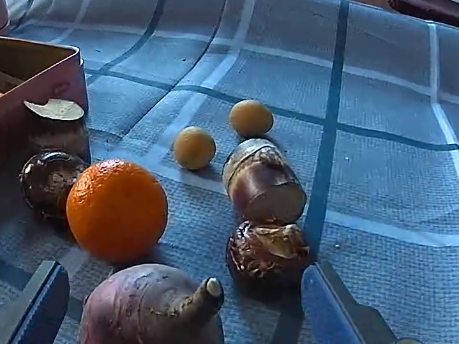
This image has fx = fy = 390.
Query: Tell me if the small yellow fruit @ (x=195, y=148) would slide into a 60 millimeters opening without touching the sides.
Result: yes
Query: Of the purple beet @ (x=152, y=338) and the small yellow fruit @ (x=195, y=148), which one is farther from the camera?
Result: The small yellow fruit, by depth.
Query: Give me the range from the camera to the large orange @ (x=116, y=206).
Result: 164 millimeters, roughly.
